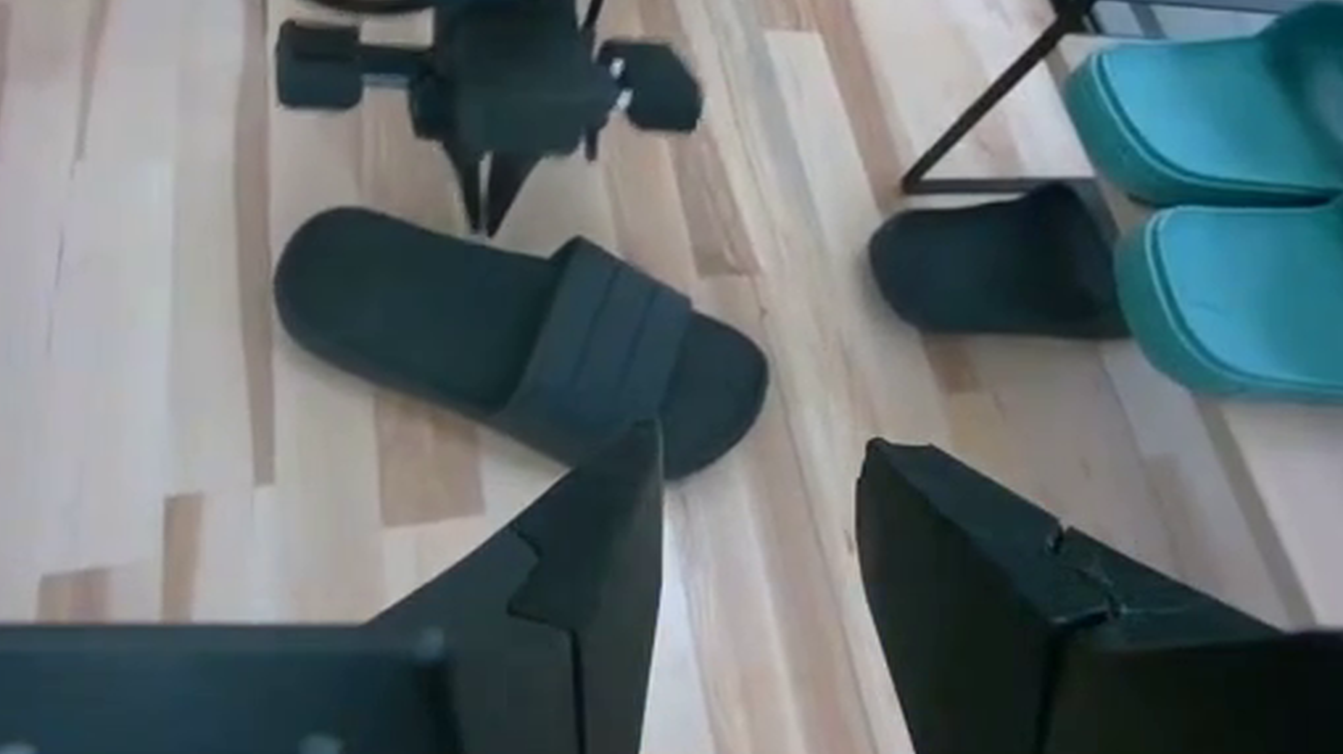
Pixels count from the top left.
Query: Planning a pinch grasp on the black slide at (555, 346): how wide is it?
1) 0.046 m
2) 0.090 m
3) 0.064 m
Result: 2)
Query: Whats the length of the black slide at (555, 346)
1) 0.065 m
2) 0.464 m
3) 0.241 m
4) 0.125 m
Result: 3)
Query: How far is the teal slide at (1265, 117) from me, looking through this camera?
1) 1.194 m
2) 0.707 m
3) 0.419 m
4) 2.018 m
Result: 3)
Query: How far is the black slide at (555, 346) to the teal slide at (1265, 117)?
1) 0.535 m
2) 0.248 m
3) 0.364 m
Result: 3)
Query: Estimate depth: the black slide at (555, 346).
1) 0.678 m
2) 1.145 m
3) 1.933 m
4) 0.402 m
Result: 4)
